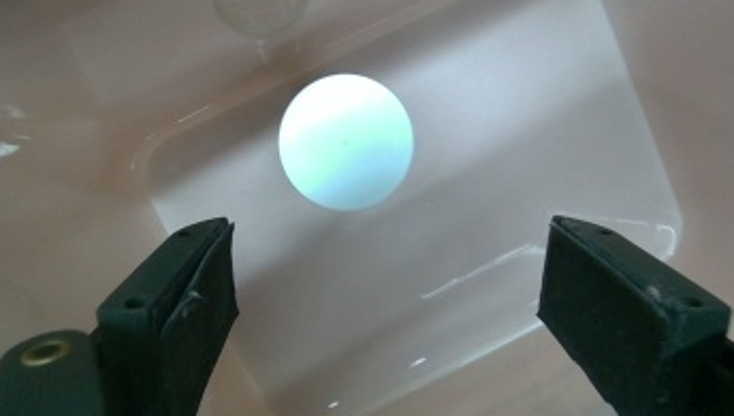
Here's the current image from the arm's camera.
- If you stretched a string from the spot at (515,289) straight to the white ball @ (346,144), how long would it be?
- around 0.115 m
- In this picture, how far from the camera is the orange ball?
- not found
